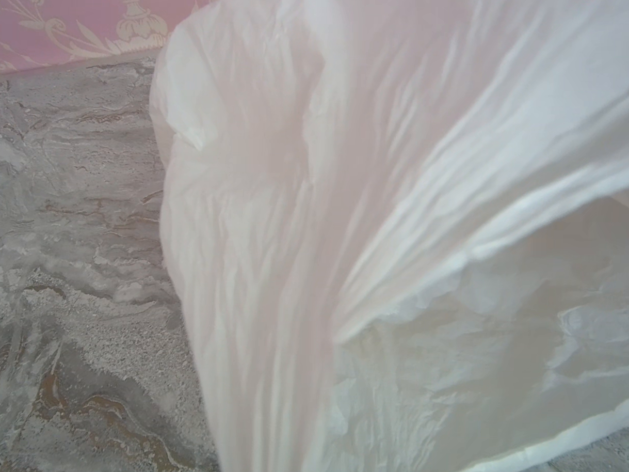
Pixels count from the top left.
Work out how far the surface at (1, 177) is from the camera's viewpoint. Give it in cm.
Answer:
32.8
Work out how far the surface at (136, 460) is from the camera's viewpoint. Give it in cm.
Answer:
23.1
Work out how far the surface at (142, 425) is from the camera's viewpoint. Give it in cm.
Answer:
24.1
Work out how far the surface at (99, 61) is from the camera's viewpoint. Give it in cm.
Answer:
41.7
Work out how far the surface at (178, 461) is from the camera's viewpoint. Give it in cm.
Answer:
23.3
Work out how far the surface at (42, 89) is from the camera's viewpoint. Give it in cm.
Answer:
38.8
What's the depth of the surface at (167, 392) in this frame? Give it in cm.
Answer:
25.2
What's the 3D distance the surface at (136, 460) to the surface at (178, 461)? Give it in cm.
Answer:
3.0
